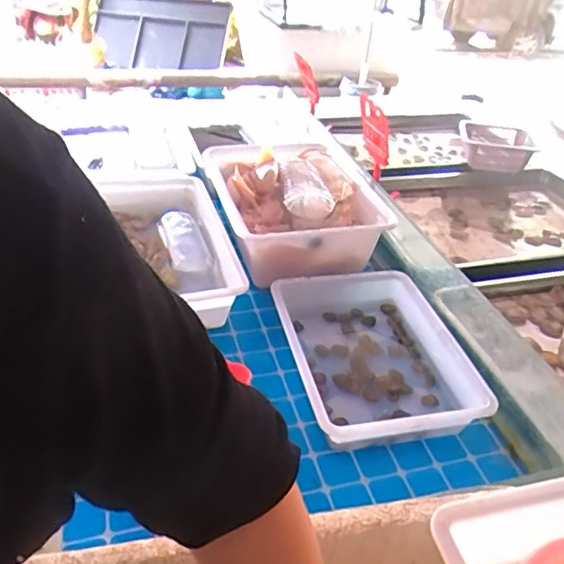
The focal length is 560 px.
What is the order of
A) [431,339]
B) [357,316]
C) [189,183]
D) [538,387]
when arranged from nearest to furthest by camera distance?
[538,387] → [431,339] → [357,316] → [189,183]

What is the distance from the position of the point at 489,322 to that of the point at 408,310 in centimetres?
14.5

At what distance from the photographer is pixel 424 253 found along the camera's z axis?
1.045 metres

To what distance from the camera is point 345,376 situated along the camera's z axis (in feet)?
2.757

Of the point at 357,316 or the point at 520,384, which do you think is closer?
the point at 520,384

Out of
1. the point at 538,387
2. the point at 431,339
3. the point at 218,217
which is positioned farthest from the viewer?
the point at 218,217

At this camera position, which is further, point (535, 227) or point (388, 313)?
point (535, 227)

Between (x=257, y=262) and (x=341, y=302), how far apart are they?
0.170 m

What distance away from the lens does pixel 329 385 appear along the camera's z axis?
0.826 meters

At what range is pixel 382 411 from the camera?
803 millimetres

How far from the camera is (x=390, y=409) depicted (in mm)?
803

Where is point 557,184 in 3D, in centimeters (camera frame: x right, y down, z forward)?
(66.5, -23.5, 134.2)

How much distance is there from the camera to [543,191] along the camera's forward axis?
1.384 meters

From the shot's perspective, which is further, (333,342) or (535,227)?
(535,227)

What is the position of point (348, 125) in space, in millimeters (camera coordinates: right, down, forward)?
(195, -461, 1634)

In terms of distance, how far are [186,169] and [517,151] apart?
0.804 meters

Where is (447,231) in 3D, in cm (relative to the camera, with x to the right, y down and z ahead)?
(37.8, -11.6, 126.9)

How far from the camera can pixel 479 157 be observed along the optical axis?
1467 millimetres

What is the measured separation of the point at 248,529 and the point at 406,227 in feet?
2.685

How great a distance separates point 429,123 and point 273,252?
36.75 inches

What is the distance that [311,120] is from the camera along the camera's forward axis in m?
1.474

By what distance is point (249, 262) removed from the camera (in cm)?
101.8

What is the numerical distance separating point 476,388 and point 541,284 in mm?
362
